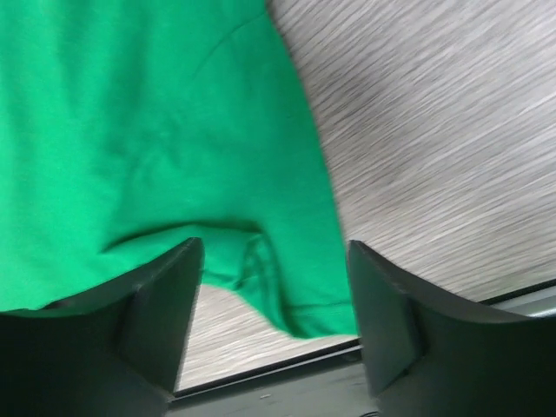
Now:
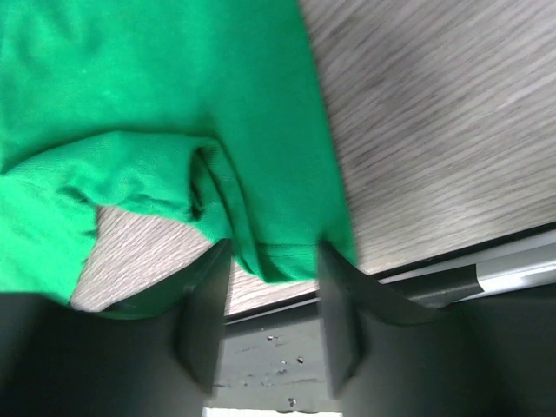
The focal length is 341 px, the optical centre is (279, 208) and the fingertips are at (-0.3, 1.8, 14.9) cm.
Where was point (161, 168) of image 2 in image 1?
[222, 252]
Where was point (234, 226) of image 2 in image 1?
[267, 293]
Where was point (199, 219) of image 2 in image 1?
[242, 287]
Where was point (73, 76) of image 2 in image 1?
[170, 190]
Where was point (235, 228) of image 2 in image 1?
[268, 295]
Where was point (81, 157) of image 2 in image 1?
[161, 241]
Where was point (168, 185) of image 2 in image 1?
[227, 264]
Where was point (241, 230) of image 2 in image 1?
[271, 296]
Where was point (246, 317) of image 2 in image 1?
[244, 378]
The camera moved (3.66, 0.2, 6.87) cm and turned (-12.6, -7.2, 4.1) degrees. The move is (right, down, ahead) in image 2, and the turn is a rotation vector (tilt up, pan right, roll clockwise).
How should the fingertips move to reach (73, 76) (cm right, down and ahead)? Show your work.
Match in image 1: (170, 190)
Lens distortion: small
With the camera's turn undone = (170, 190) rotated by (12.6, 7.2, -4.1) degrees = (209, 121)
Shift in x = 209 - 73 = 136 px
Pixels from centre = 209 - 279 = -70 px
Depth = (focal length * move right - pixels from centre * move ahead) / shift = (341 * 3.66 - (-70) * 6.87) / 136 = (1248.06 - (-480.9)) / 136 = 1728.96 / 136 = 12.7 cm
Right of the camera = (x - centre x) * depth / focal length = (73 - 279) * 12.7 / 341 = -7.7 cm
Down from the camera = (y - centre y) * depth / focal length = (76 - 208) * 12.7 / 341 = -4.9 cm
Offset = (right, down, depth) - fingertips = (-7.7, -4.9, 12.7) - (-0.3, 1.8, 14.9) = (-7.4, -6.7, -2.2) cm
Is that point where the fingertips would close? no
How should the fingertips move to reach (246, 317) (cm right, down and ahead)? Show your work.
Match in image 1: (244, 378)
Lens distortion: small
With the camera's turn undone = (244, 378) rotated by (12.6, 7.2, -4.1) degrees = (297, 292)
Shift in x = 297 - 246 = 51 px
Pixels from centre = 297 - 279 = 18 px
Depth = (focal length * move right - pixels from centre * move ahead) / shift = (341 * 3.66 - 18 * 6.87) / 51 = (1248.06 - 123.66) / 51 = 1124.4 / 51 = 22.0 cm
Right of the camera = (x - centre x) * depth / focal length = (246 - 279) * 22.0 / 341 = -2.1 cm
Down from the camera = (y - centre y) * depth / focal length = (317 - 208) * 22.0 / 341 = 7.0 cm
Offset = (right, down, depth) - fingertips = (-2.1, 7.0, 22.0) - (-0.3, 1.8, 14.9) = (-1.8, 5.2, 7.1) cm
Is that point where the fingertips would close? no
